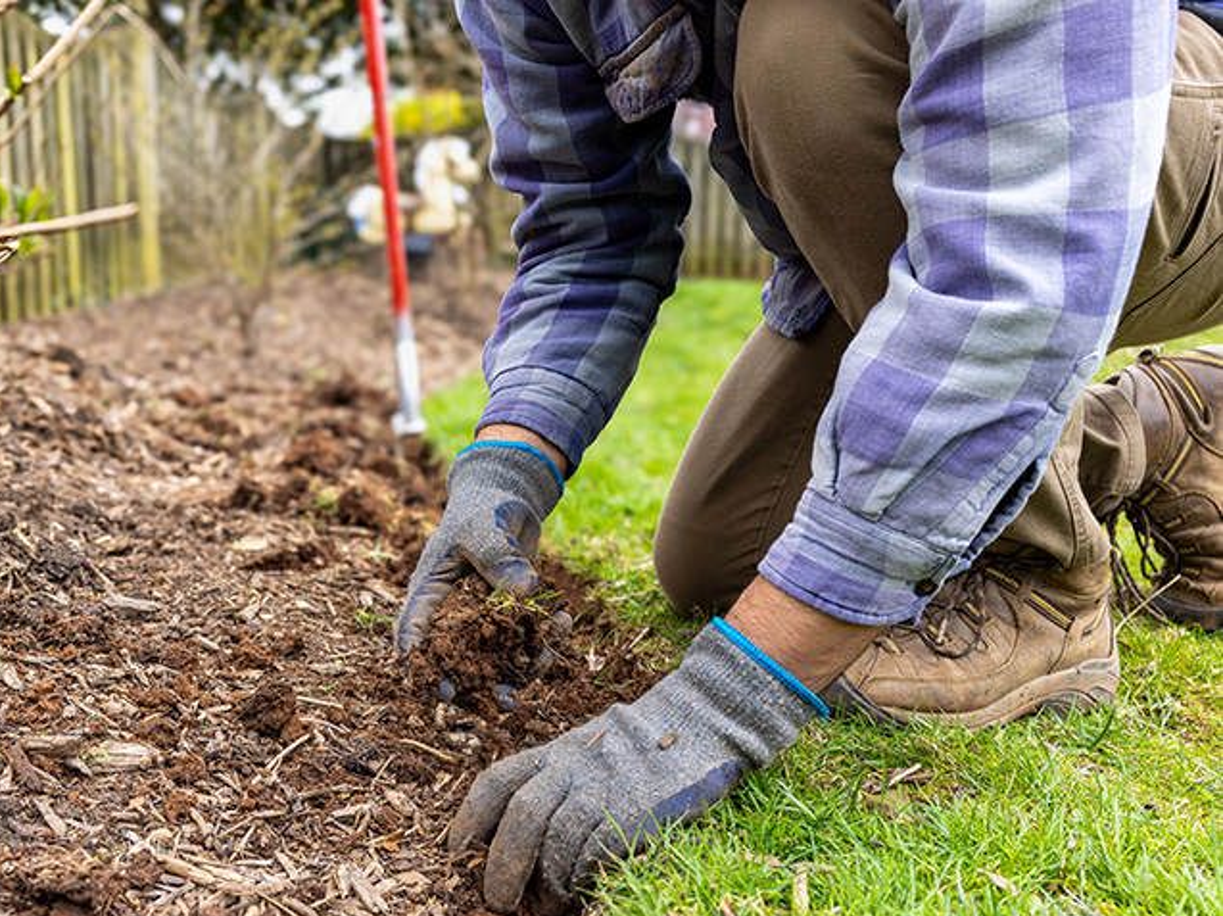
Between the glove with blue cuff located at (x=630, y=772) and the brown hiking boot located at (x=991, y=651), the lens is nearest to the glove with blue cuff.
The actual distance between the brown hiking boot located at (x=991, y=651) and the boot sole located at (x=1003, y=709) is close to 37 mm.
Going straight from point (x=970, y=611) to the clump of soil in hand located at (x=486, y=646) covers 336 mm.
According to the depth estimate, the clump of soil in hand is 827 mm from the camera.
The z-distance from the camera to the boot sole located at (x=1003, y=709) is 899 mm.
